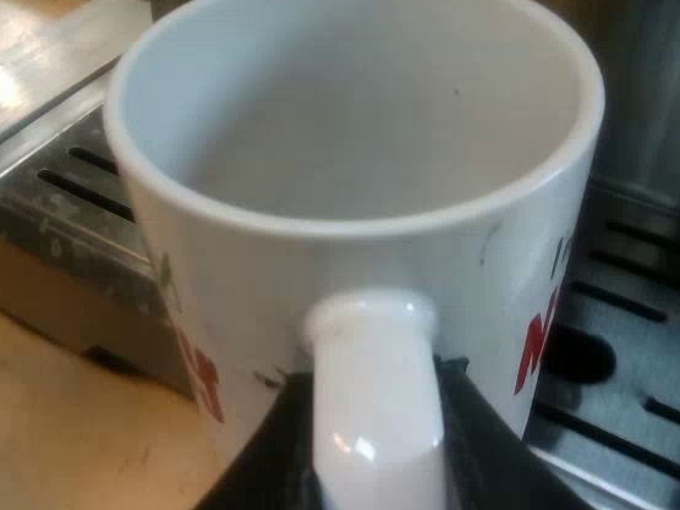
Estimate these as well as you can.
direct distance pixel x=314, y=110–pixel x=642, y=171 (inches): 5.4
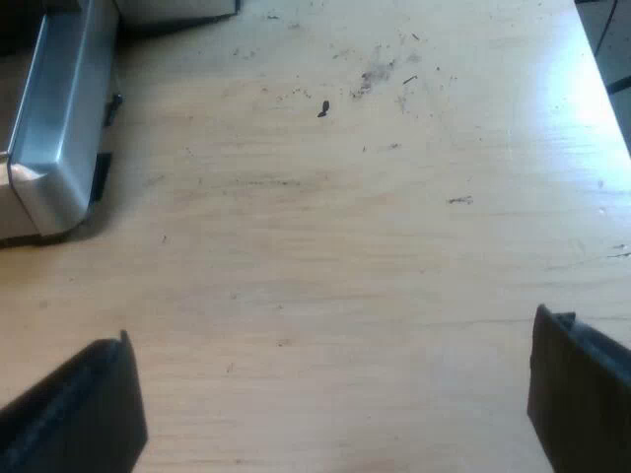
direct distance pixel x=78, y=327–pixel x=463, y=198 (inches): 8.5
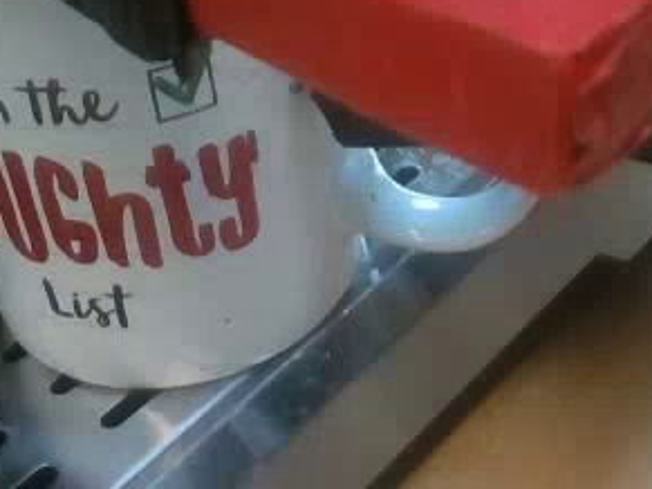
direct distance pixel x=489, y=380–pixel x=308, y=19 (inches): 8.9
